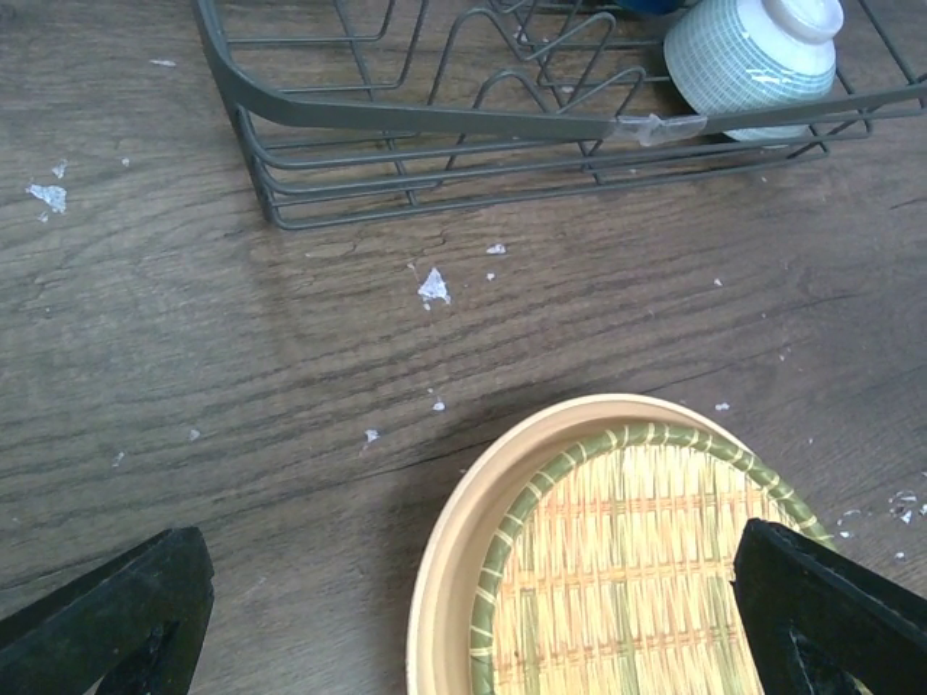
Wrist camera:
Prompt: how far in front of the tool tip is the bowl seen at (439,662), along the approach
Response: 0.060m forward.

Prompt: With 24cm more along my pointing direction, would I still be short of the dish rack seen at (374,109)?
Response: no

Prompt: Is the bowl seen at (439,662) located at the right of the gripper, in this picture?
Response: no

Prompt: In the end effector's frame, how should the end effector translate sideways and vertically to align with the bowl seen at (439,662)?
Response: The alignment correction needed for the bowl seen at (439,662) in the tool frame is 0.011m left and 0.107m down.

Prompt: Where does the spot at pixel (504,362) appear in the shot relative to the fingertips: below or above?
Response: The spot at pixel (504,362) appears above the fingertips in the shot.

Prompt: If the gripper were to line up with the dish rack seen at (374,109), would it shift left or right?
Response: Confirmed: left.

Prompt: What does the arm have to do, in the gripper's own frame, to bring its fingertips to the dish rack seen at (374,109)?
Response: Move the gripper 0.027m left, 0.067m up and 0.101m forward.

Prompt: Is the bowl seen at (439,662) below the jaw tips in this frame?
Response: Yes.

